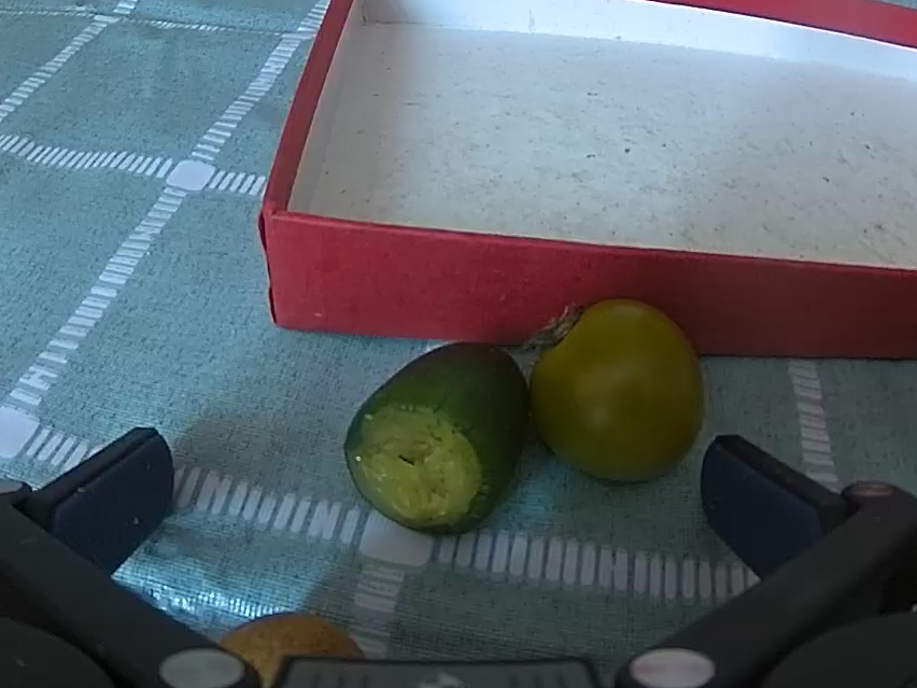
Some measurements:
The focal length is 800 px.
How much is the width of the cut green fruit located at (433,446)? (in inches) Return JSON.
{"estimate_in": 1.5}
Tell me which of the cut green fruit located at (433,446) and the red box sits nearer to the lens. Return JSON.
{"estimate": "cut green fruit"}
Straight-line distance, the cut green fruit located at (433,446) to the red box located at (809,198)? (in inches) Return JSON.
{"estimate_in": 6.6}
